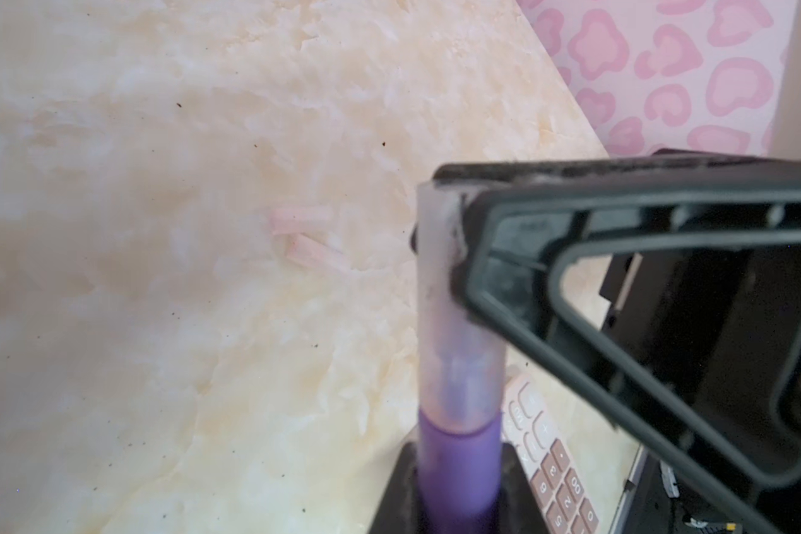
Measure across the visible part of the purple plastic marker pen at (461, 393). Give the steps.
Real size ≈ 1.4 cm
Edges: (419, 393), (502, 393)
Apparent size = 502 - 419 = 83 px
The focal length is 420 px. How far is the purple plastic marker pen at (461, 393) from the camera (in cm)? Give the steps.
Depth = focal length * real size / apparent size = 420 * 1.4 / 83 = 7.1 cm
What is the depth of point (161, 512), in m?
0.179
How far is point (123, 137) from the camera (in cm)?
22.4
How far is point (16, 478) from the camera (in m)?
0.158
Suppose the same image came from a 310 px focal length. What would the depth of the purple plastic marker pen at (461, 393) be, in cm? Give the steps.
Depth = focal length * real size / apparent size = 310 * 1.4 / 83 = 5.2 cm
